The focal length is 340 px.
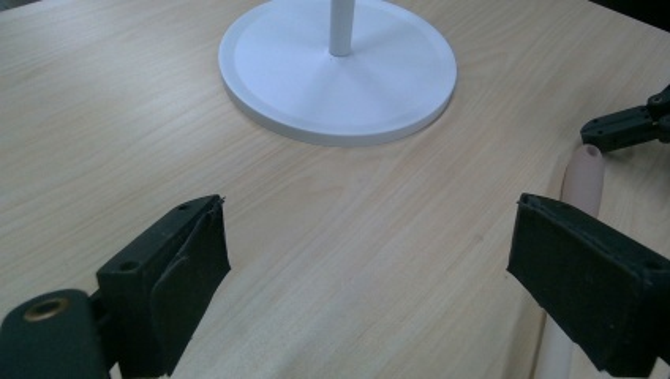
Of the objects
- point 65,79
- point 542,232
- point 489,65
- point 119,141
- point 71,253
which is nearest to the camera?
point 542,232

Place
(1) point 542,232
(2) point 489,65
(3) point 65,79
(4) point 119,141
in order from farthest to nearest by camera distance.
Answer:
(2) point 489,65
(3) point 65,79
(4) point 119,141
(1) point 542,232

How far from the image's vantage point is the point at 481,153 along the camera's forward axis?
26.3 centimetres

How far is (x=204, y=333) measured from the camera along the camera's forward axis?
0.180 meters

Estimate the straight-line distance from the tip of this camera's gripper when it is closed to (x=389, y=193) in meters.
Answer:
0.127

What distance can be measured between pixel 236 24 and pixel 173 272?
30.5 centimetres

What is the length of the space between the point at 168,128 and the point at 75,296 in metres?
0.217

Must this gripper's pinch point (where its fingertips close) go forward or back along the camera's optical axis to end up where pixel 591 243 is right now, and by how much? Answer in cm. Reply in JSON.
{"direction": "back", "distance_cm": 4.4}

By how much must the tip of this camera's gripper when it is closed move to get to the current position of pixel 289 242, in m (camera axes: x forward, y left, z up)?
(0.099, 0.038, -0.025)

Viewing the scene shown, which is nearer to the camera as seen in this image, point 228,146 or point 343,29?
point 228,146

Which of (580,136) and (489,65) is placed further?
(489,65)

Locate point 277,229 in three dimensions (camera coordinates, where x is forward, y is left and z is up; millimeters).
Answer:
(216, 36, -25)

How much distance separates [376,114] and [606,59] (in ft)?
0.885

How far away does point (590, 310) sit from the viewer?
7.0cm

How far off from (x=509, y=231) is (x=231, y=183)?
0.189 metres

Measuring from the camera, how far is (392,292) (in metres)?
0.199

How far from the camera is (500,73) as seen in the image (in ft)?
1.058

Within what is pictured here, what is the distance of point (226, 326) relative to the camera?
7.21 inches

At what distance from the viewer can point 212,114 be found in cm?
26.6

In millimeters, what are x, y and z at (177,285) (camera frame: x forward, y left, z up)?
(72, 33, -20)

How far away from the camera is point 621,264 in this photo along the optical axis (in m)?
0.063

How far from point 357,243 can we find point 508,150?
0.482ft

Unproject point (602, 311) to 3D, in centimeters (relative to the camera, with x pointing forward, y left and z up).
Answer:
(6.7, -5.3, -2.4)

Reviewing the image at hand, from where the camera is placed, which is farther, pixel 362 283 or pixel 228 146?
pixel 228 146

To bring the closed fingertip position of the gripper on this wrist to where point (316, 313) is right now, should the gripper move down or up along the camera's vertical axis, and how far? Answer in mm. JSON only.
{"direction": "down", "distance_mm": 61}

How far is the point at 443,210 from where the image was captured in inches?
9.15

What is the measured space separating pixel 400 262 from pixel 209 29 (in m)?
0.282
